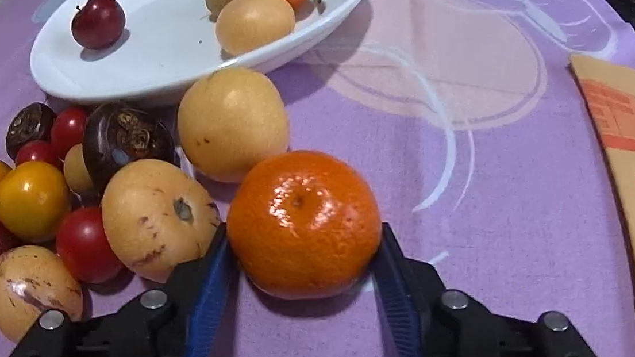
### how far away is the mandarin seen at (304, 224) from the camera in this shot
95 mm.

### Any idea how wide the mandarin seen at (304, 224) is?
Around 46 mm across.

